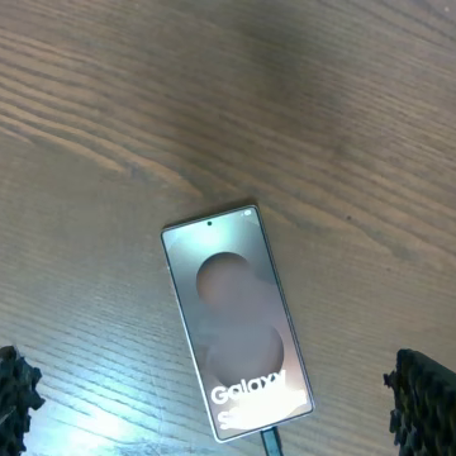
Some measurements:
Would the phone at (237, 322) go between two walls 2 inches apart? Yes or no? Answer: no
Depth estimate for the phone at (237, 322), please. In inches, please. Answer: ~12.2 inches
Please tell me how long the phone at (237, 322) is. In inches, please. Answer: ~6.4 inches
